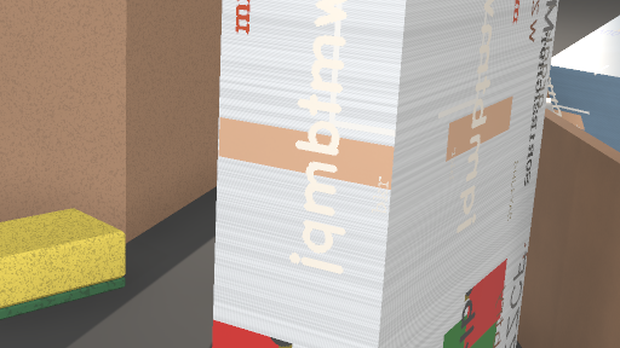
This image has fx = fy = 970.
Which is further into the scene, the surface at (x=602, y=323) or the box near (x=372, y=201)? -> surface at (x=602, y=323)
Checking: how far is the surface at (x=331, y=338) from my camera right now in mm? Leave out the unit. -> 301
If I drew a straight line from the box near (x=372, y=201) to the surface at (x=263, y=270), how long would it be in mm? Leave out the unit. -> 47
